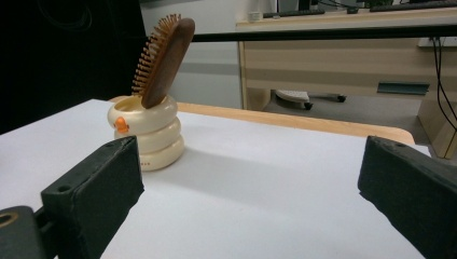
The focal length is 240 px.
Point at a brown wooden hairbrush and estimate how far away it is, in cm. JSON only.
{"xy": [167, 45], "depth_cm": 26.8}
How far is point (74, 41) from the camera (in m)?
1.389
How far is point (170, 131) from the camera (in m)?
0.353
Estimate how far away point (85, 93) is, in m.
1.486
